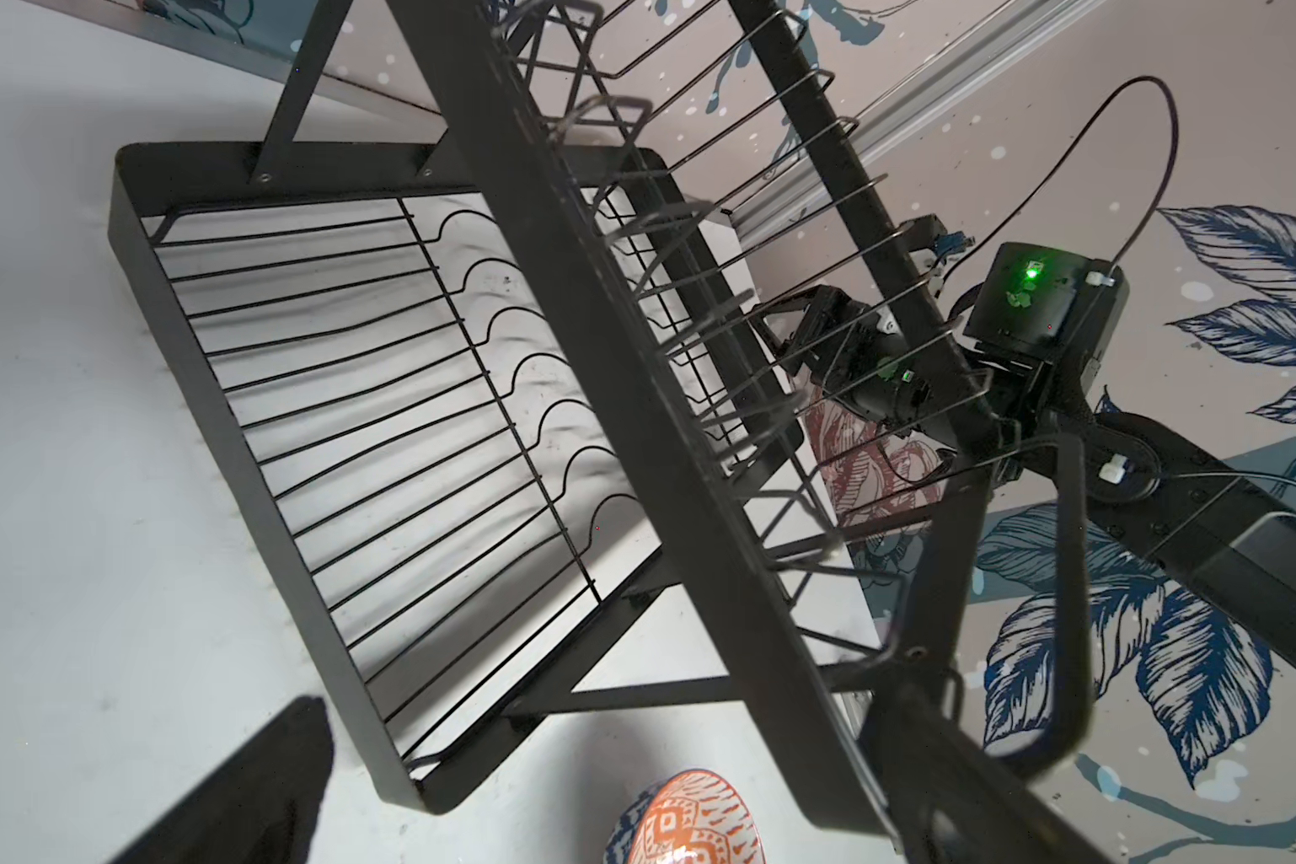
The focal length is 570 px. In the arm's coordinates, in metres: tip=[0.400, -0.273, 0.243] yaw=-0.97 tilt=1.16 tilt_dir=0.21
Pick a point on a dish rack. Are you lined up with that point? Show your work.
Dish rack: pixel (457, 327)
Spot straight below the gripper: (246, 751)
Gap right in the picture ≈ 0.052 m
Gap up in the picture ≈ 0.216 m
Picture right, in the arm's axes = (cos(yaw), sin(yaw)) = (cos(-0.97), sin(-0.97)) = (0.565, -0.825)
Picture up, in the arm's axes = (-sin(yaw), cos(yaw)) = (0.825, 0.565)
Move = gap right · picture right + gap up · picture up = 0.052 · (0.565, -0.825) + 0.216 · (0.825, 0.565) = (0.208, 0.079) m
Goal = tip + move = (0.400, -0.273) + (0.208, 0.079) = (0.608, -0.194) m
Distance to move = √(0.208² + 0.079²) = 0.222 m
Lined up (within 0.02 m)? 0.222 ≥ 0.02, so no
